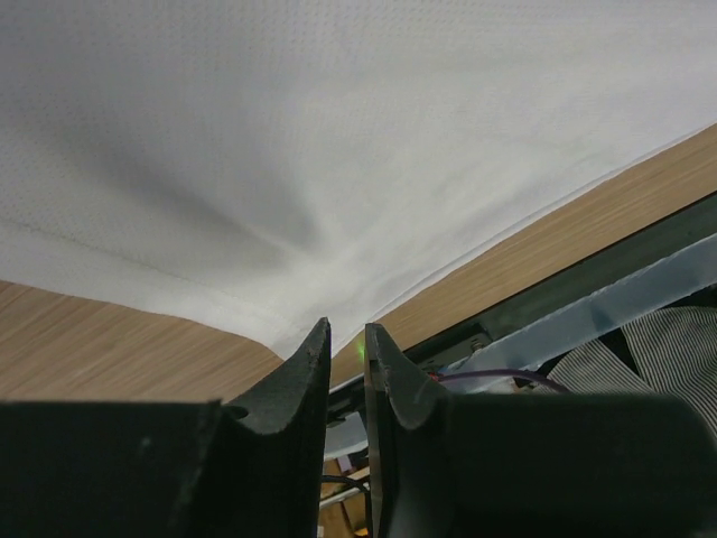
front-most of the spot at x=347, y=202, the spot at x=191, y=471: The spot at x=191, y=471
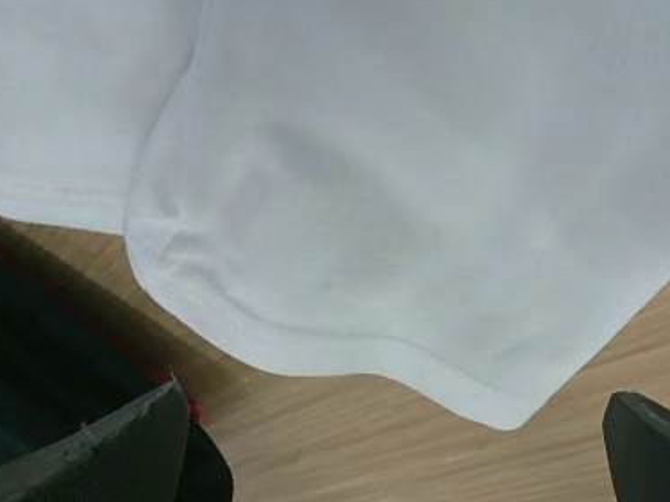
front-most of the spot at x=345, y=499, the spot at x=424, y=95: The spot at x=424, y=95
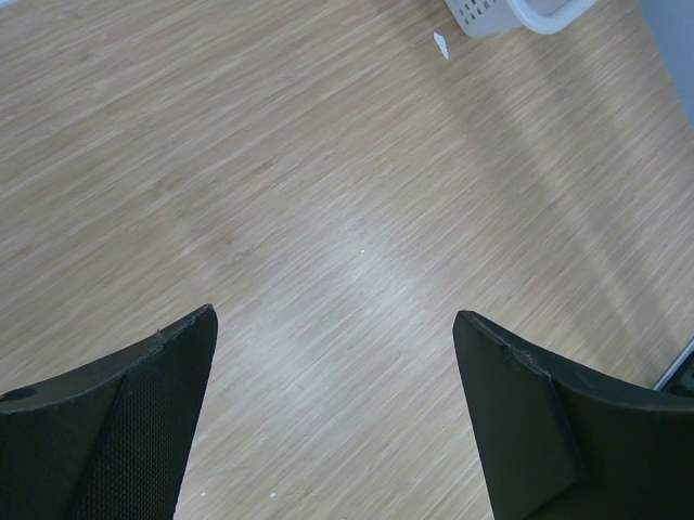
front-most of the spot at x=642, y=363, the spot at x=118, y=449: The spot at x=118, y=449
